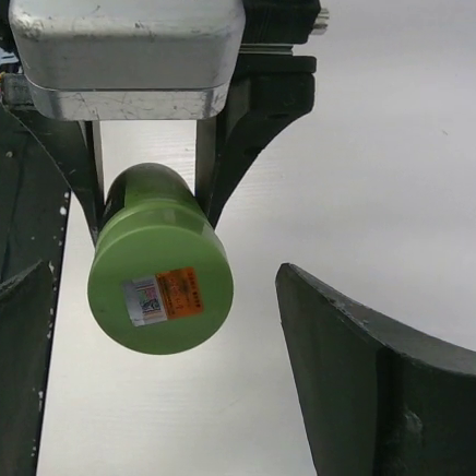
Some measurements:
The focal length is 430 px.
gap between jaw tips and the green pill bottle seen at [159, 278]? 0.7cm
